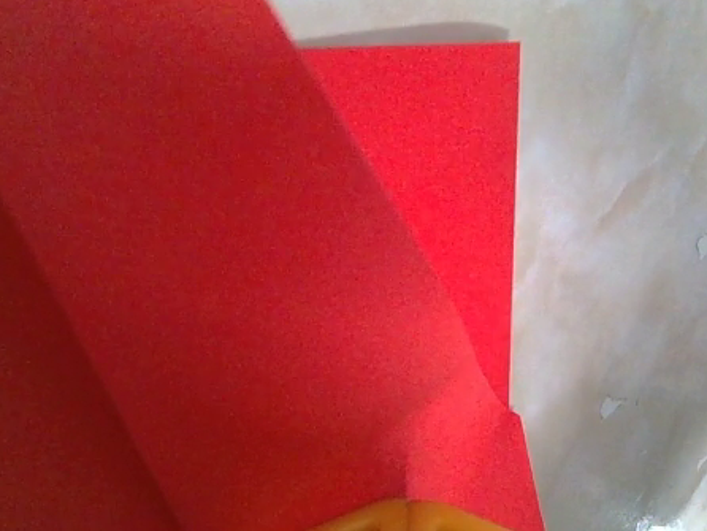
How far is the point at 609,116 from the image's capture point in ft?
0.362

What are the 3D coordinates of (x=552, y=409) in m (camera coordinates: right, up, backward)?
(0.039, -0.028, -0.117)

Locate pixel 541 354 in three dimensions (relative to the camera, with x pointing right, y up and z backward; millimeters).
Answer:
(34, -16, -111)

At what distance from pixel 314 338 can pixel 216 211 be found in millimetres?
19

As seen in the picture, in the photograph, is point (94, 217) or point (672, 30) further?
point (672, 30)

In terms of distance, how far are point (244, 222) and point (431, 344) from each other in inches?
1.31

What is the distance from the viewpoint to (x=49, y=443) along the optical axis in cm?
5.9

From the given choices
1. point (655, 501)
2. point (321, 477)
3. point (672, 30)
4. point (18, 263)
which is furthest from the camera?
point (655, 501)

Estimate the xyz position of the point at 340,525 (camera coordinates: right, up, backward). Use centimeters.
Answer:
(-0.2, -3.4, -8.0)

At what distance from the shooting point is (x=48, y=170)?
5.4 cm

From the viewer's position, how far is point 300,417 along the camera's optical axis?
73mm

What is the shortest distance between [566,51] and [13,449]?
0.092 meters

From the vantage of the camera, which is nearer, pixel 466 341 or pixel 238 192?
pixel 238 192

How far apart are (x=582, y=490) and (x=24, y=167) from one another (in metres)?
0.126

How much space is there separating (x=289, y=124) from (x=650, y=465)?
142 mm

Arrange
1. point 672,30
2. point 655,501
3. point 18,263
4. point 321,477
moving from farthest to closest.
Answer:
point 655,501 → point 672,30 → point 321,477 → point 18,263

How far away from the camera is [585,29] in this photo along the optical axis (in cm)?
10.1

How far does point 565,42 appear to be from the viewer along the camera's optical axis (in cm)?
9.8

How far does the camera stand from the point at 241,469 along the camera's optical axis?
0.070 m

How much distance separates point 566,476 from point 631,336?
1.35 inches

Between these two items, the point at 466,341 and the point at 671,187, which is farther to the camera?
the point at 671,187

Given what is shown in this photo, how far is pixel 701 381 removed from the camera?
170mm

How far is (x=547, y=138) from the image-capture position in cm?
10.0
